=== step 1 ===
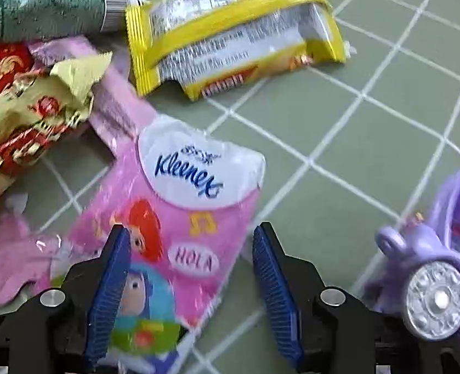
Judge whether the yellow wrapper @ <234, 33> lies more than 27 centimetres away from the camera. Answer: no
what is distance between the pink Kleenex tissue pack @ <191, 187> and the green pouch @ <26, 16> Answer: The distance from the pink Kleenex tissue pack @ <191, 187> to the green pouch @ <26, 16> is 14.7 centimetres.
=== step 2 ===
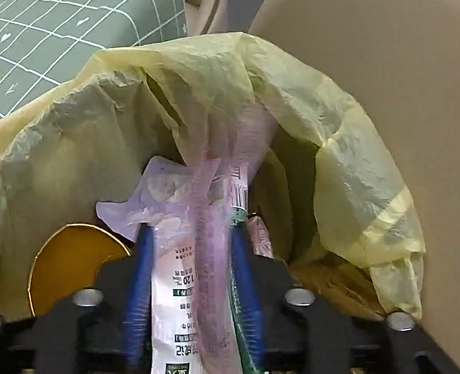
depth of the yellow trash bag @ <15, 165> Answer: The depth of the yellow trash bag @ <15, 165> is 13.9 centimetres.
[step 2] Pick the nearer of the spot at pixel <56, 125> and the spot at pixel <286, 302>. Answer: Looking at the spot at pixel <56, 125> and the spot at pixel <286, 302>, what sits nearer the lens is the spot at pixel <286, 302>.
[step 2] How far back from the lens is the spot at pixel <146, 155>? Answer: Seen from the camera, the spot at pixel <146, 155> lies at a depth of 21.5 centimetres.
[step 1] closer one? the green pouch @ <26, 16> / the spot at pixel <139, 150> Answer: Of the green pouch @ <26, 16> and the spot at pixel <139, 150>, nearest the camera position is the spot at pixel <139, 150>.
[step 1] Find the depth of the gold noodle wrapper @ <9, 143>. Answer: The gold noodle wrapper @ <9, 143> has a depth from the camera of 13.4 centimetres.
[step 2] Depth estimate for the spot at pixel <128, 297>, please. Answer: Looking through the camera, the spot at pixel <128, 297> is about 8.1 centimetres away.
